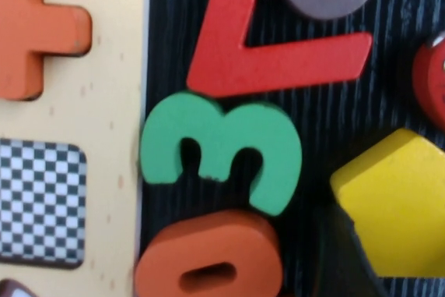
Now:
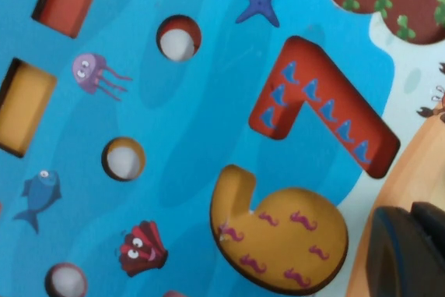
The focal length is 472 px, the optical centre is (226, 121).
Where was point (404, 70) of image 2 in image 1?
out of view
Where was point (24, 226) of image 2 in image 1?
out of view
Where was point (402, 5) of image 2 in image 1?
out of view
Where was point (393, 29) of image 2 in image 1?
out of view
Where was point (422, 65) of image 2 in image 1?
out of view
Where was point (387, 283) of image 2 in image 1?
on the gripper
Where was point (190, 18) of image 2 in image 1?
out of view
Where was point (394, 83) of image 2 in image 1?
out of view
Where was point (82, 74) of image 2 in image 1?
out of view
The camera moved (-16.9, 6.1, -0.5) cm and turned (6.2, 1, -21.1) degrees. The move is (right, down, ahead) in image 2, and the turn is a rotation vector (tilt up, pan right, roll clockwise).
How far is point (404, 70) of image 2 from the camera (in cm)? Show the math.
Match in image 1: out of view, so can't triangulate
Depth by eye ~ 12.2 cm
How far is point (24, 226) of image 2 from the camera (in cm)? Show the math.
Match in image 1: out of view, so can't triangulate
Depth by eye ~ 13.2 cm
